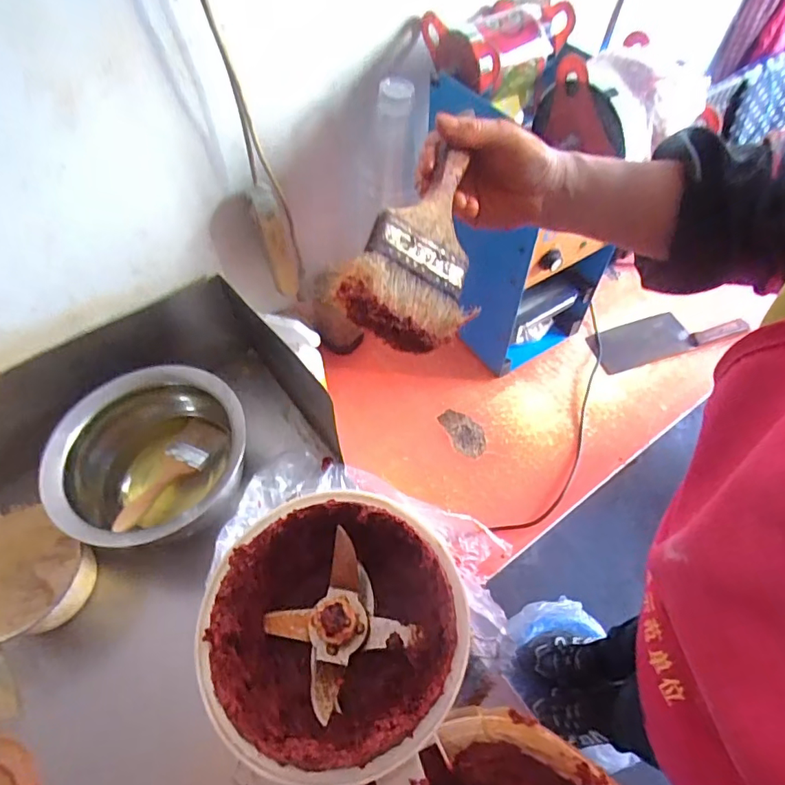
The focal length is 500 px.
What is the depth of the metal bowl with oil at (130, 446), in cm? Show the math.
Edge pixels: (40, 460), (244, 458)
Actual span ≈ 27.5 cm
Span in the image = √((244 - 40)² + (460 - 458)²) = 204 px
Distance = focal length × actual span / span in the image = 500 × 27.5 / 204 = 67.4 cm
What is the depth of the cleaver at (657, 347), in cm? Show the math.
Edge pixels: (600, 364), (744, 320)
Actual span ≈ 29.2 cm
Span in the image = √((744 - 600)² + (364 - 320)²) = 151 px
Distance = focal length × actual span / span in the image = 500 × 29.2 / 151 = 96.7 cm
